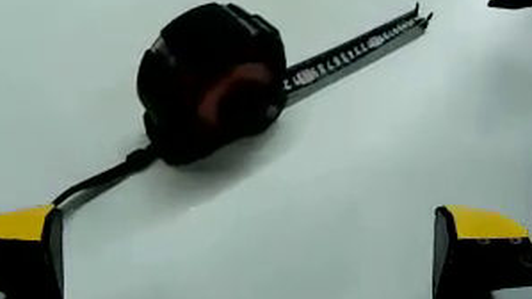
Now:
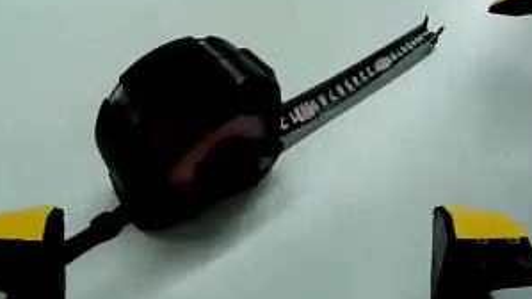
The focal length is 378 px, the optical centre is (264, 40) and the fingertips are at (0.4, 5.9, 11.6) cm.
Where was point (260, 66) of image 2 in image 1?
[269, 27]
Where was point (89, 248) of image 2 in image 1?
[120, 181]
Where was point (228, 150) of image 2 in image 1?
[242, 92]
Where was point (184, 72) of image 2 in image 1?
[210, 27]
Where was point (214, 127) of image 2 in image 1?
[232, 68]
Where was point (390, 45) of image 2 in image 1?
[383, 26]
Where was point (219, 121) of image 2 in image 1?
[236, 64]
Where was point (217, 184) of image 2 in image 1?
[232, 124]
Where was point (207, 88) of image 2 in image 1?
[227, 38]
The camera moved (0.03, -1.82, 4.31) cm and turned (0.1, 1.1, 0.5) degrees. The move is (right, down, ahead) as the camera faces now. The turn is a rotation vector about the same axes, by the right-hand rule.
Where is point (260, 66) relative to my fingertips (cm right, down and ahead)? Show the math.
Same point in image 1: (269, 27)
Lens distortion: small
Without the rotation = (269, 27) rotated by (-0.1, -1.1, -0.5) degrees = (262, 28)
Shift in y = 28 − 66 = -38 px
Pixels from centre = 28 − 40 = -12 px
Depth = (focal length × move down − pixels from centre × move ahead) / shift = (378 × (-1.82) − (-12) × 4.31) / (-38) = (-687.96 − (-51.72)) / (-38) = -636.24 / (-38) = 16.7 cm
Right of the camera = (x − centre x) × depth / focal length = (260 − 264) × 16.7 / 378 = -0.2 cm
Down from the camera = (y − centre y) × depth / focal length = (66 − 40) × 16.7 / 378 = 1.1 cm
Offset = (right, down, depth) − fingertips = (-0.2, 1.1, 16.7) − (0.4, 5.9, 11.6) = (-0.6, -4.8, 5.1) cm
Between the fingers? no
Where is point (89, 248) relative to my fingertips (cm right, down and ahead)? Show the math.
Same point in image 1: (120, 181)
Lens distortion: too large to triangulate
Estimated depth ≈ 14.4 cm
Right of the camera ≈ -8.2 cm
Down from the camera ≈ 9.8 cm
Offset = (right, down, depth) − fingertips = (-8.2, 9.8, 14.4) − (0.4, 5.9, 11.6) = (-8.6, 3.9, 2.8) cm
Between the fingers? no
